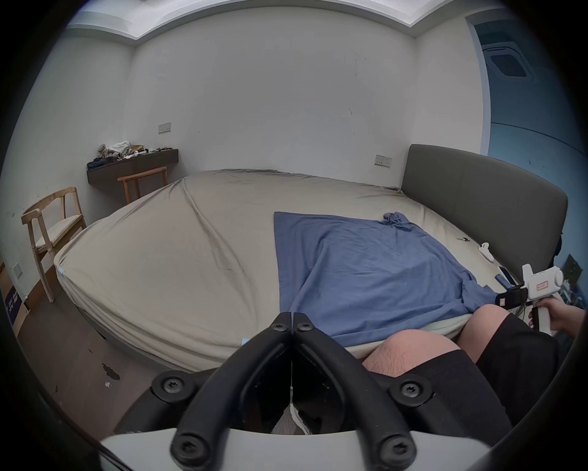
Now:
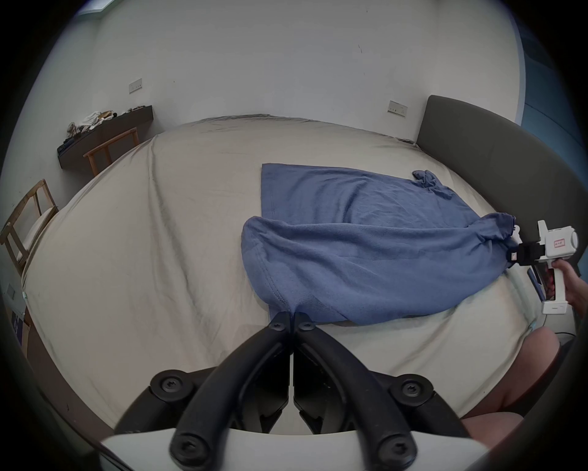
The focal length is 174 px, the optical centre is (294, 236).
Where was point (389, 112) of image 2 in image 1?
[376, 165]
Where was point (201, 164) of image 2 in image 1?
[233, 208]
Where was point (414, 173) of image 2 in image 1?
[384, 215]
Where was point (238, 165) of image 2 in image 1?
[259, 212]
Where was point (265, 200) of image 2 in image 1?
[278, 232]
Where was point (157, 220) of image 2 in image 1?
[212, 238]
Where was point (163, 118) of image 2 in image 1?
[187, 162]
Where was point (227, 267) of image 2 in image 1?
[259, 260]
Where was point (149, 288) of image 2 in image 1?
[215, 267]
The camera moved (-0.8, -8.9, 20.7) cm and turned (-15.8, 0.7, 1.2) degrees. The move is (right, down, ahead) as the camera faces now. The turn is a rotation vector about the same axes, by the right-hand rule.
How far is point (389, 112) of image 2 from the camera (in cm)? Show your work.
In image 1: (376, 165)
Lens distortion: too large to triangulate
Depth by eye: about 101.0 cm
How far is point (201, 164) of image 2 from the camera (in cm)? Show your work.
In image 1: (233, 208)
Lens distortion: too large to triangulate
Depth by eye: about 39.3 cm
